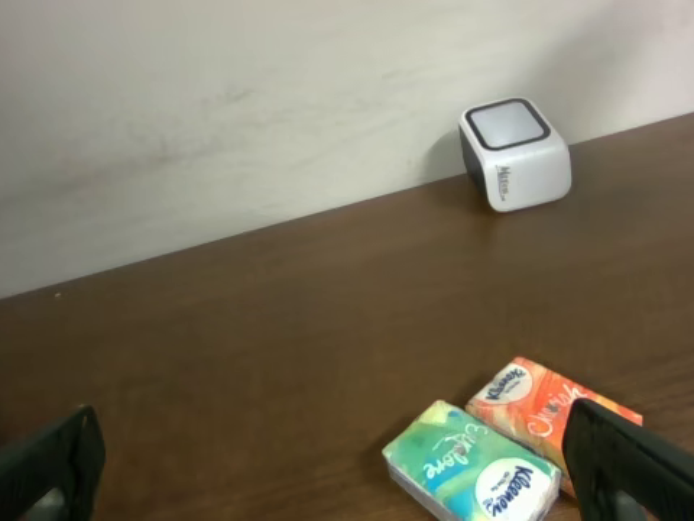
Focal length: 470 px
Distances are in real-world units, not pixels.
point (415,329)–point (424,317) distance: 0.6 inches
camera distance difference point (424,317) vs point (609,475): 12.5 inches
camera depth of point (136,462): 13.1 inches
